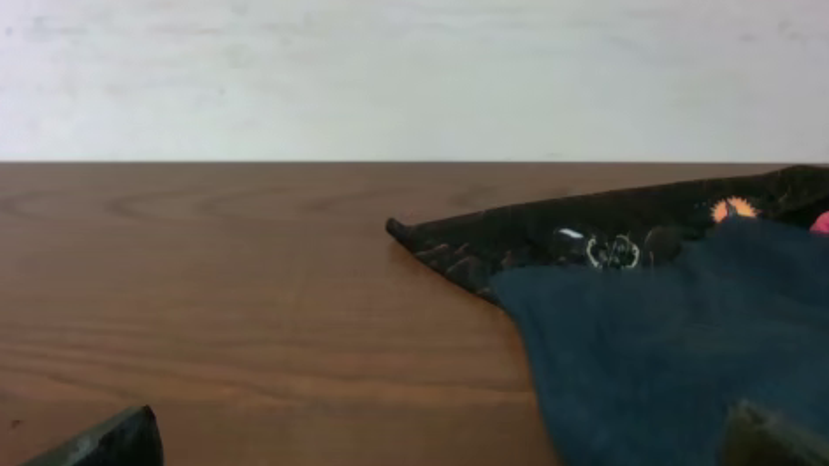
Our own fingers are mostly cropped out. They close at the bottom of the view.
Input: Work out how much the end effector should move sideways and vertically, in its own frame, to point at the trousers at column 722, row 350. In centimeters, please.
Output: 15.0 cm right, then 10.5 cm down
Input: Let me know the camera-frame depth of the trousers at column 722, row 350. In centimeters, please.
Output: approximately 29.8 cm
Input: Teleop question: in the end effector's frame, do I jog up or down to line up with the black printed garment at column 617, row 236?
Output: down
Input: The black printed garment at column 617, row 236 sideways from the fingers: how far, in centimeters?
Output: 14.3 cm right
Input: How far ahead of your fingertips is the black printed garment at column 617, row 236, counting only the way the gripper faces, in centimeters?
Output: approximately 34.7 cm
